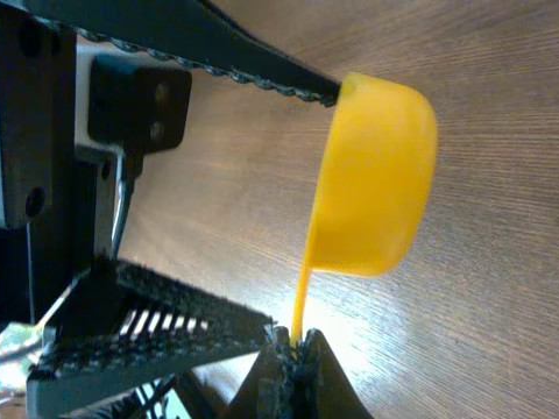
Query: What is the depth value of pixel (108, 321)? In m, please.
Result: It's 0.137 m away.
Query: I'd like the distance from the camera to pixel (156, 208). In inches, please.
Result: Somewhere near 24.2 in.
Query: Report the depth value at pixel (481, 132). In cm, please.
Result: I'd say 19.5 cm.
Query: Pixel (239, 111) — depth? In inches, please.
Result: Around 17.7 in.
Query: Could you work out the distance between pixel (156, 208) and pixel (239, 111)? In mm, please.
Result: Roughly 249 mm.
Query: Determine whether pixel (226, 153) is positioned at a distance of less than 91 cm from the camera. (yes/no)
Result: Yes
